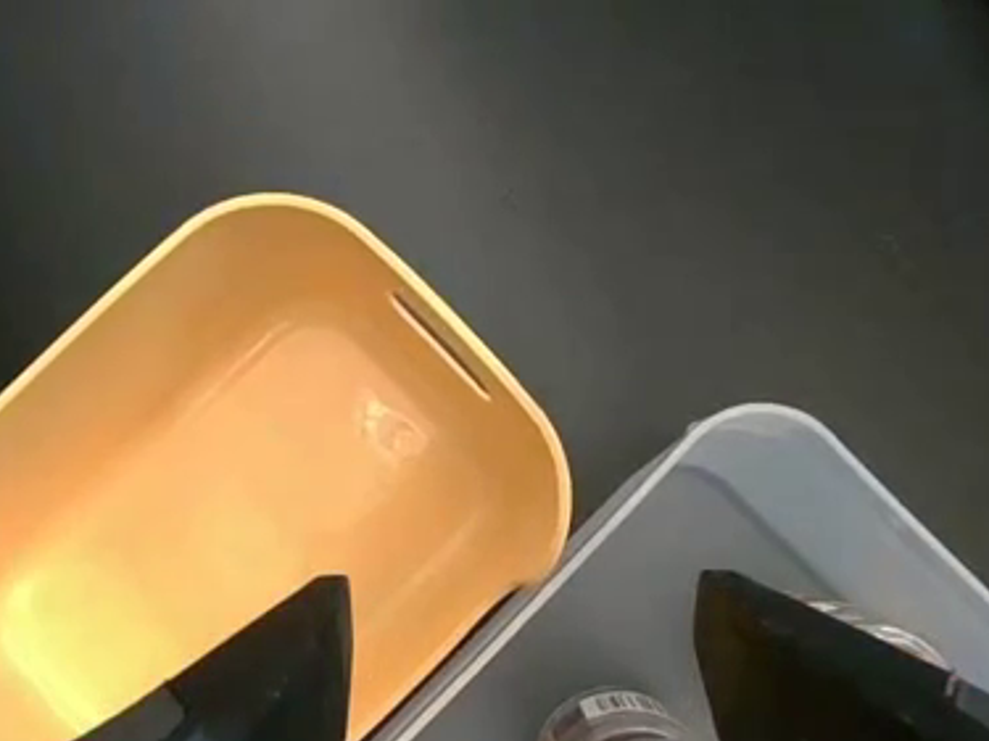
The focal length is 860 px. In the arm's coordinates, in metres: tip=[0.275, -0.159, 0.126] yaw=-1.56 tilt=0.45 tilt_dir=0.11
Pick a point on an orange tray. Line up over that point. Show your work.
Orange tray: at (201, 502)
Going straight down, the gripper lands at: (501, 593)
Offset right in the image ≈ -0.082 m
Offset up in the image ≈ 0.022 m
Image right, in the arm's axes = (cos(yaw), sin(yaw)) = (cos(-1.56), sin(-1.56)) = (0.011, -1.000)
Image up, in the arm's axes = (-sin(yaw), cos(yaw)) = (1.000, 0.011)
Move = offset right × image right + offset up × image up = -0.082 × (0.011, -1.000) + 0.022 × (1.000, 0.011) = (0.021, 0.082) m
Goal = tip + move = (0.275, -0.159) + (0.021, 0.082) = (0.296, -0.077) m
Distance to move = √(0.021² + 0.082²) = 0.085 m
Already lined up (within 0.02 m)? 0.085 ≥ 0.02, so no
